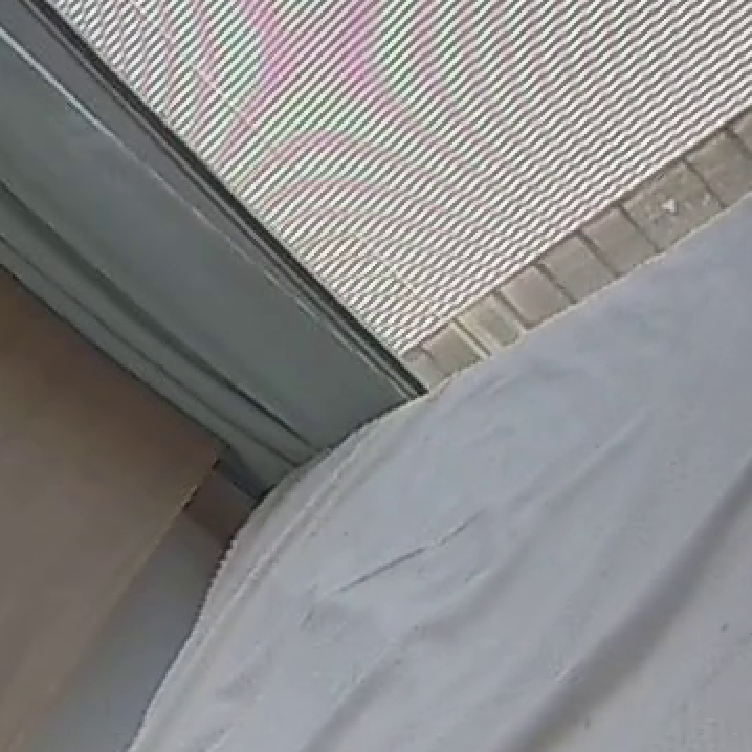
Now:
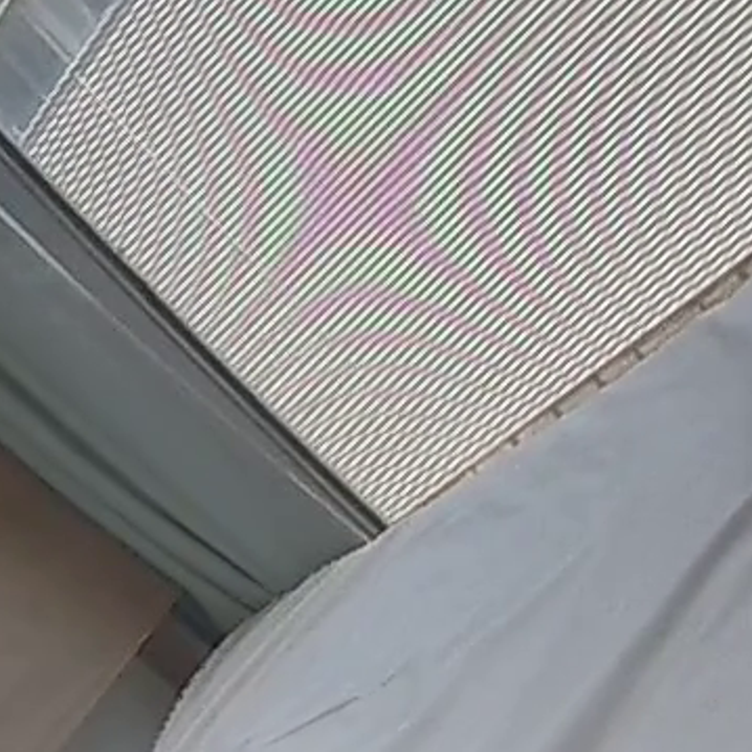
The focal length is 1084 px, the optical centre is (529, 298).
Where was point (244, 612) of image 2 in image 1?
[287, 466]
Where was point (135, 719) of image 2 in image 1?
[183, 570]
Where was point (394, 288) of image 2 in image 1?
[410, 138]
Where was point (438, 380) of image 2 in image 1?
[441, 222]
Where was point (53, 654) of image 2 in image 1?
[107, 508]
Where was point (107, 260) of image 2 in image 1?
[116, 119]
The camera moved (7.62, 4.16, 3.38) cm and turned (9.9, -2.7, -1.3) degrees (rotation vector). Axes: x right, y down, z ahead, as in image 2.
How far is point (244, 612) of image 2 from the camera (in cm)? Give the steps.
In image 1: (287, 466)
Lens distortion: too large to triangulate
Depth ≈ 132.3 cm
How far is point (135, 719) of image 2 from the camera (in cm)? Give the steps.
In image 1: (183, 570)
Lens distortion: too large to triangulate
Depth ≈ 122.0 cm
